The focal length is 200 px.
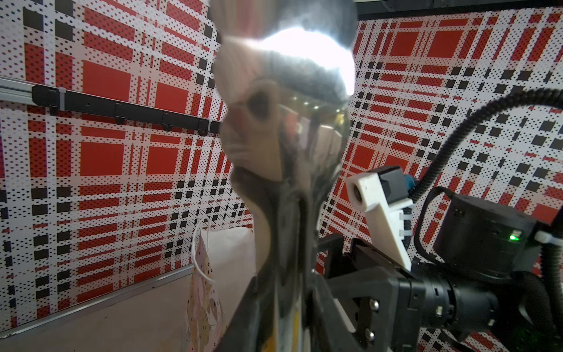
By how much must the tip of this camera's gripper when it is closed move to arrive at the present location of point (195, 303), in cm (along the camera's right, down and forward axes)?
(-17.8, 18.9, 29.8)

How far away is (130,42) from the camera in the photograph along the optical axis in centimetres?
37.9

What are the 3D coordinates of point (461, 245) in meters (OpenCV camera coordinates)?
(0.152, 0.057, 0.171)

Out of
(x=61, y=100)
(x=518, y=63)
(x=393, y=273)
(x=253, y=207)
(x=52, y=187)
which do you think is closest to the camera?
(x=253, y=207)

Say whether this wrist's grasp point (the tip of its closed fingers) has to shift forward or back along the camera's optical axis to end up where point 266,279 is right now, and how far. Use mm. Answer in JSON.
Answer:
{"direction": "back", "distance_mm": 26}

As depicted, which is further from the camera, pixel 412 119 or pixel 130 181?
pixel 412 119

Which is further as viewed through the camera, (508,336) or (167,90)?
(167,90)

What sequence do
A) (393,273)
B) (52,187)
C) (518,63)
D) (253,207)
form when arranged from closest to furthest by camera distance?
(253,207) → (393,273) → (52,187) → (518,63)

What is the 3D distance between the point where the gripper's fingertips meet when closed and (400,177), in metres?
0.143

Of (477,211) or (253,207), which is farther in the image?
(477,211)

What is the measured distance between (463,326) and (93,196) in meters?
0.637

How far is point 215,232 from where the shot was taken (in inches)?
16.54

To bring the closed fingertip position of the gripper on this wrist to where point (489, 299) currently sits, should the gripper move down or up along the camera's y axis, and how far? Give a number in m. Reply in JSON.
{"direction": "down", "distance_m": 0.047}

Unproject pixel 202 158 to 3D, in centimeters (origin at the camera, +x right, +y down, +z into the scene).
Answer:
(-24.5, -4.2, 58.5)

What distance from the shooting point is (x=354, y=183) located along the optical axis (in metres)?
0.182

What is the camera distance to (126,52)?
0.381 m

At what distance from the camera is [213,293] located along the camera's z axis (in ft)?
1.001

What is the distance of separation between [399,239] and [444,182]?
1.888 ft

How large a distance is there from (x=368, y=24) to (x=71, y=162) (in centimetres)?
95.2

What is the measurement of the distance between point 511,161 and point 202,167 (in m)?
0.846

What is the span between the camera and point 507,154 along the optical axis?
0.520 metres

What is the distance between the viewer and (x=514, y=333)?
160mm

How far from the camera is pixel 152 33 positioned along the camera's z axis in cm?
39.7

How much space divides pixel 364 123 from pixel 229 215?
611mm

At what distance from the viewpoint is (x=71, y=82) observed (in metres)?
0.347

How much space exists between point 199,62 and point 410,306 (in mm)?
563

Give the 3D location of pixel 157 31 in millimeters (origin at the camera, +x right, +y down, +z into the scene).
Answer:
(-261, -270, 402)
